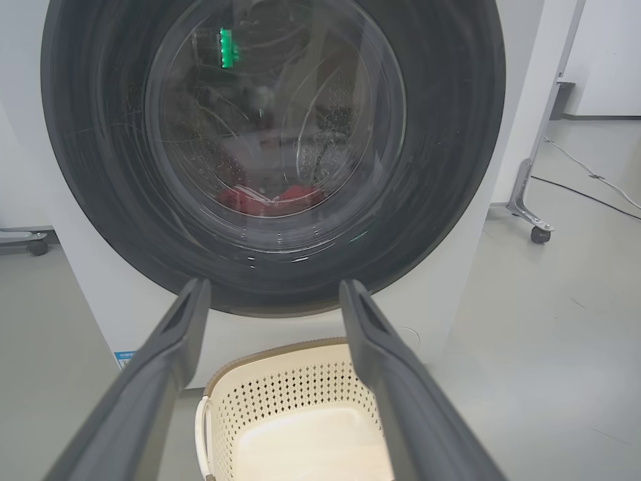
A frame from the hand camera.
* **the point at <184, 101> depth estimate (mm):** 347
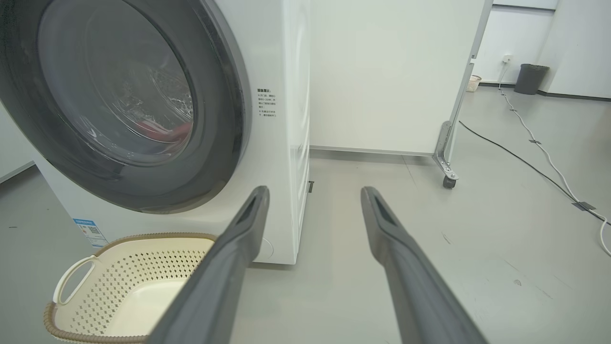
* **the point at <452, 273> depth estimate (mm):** 588
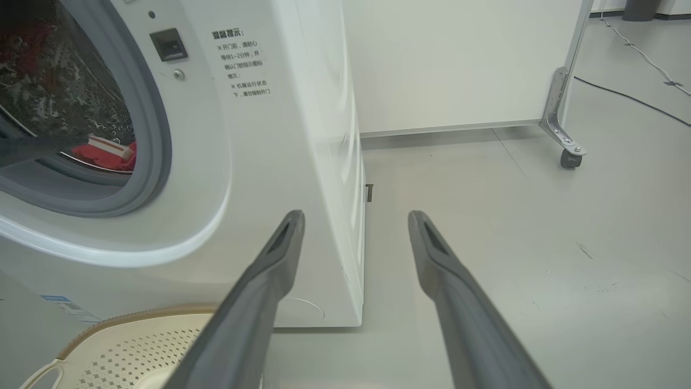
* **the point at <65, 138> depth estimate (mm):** 334
